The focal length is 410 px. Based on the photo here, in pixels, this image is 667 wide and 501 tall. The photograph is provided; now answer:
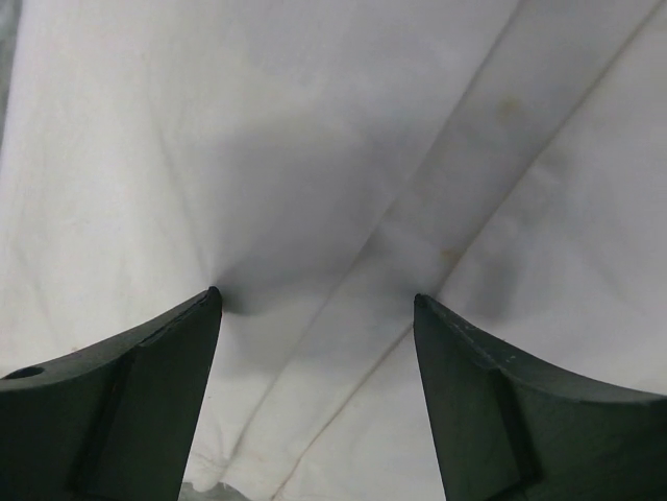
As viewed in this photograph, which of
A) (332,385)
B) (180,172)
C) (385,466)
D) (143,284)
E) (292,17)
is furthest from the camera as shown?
(385,466)

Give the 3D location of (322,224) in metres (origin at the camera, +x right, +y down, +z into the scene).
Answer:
(-0.003, -0.009, 0.136)

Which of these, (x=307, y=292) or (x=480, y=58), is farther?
(x=307, y=292)

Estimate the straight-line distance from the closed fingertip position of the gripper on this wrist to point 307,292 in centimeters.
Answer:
0.4

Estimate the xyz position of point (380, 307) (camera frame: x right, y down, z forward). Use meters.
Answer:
(0.018, 0.020, 0.152)

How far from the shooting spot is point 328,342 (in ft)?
0.54

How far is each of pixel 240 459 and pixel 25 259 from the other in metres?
0.13

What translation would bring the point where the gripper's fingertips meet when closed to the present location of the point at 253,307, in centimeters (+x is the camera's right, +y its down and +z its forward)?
(-2.4, 0.3, 0.7)

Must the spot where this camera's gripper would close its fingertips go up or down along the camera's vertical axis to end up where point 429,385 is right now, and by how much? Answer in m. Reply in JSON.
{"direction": "down", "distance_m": 0.023}

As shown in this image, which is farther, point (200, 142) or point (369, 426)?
point (369, 426)

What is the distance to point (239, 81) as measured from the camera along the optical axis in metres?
0.12

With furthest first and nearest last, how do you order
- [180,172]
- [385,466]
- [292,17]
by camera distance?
[385,466] → [180,172] → [292,17]

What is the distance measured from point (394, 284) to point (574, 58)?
86 millimetres

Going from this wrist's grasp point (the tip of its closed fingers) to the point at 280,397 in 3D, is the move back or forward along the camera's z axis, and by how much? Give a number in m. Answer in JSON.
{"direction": "forward", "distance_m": 0.032}

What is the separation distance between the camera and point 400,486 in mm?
211

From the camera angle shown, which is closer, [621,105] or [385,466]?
[621,105]

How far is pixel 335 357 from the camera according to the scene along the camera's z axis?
16.8cm

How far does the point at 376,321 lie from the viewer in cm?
15.6

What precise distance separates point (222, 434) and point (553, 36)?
20.4 centimetres

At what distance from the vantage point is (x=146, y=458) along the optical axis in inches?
3.65

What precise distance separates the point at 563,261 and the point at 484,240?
3.1 centimetres

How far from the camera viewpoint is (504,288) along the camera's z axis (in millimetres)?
148

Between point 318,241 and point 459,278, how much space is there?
2.03 inches

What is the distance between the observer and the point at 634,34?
107mm

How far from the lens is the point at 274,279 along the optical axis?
0.15 metres

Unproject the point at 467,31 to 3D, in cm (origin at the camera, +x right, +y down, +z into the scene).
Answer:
(3.6, -5.9, 10.7)

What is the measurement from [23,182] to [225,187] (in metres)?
0.07
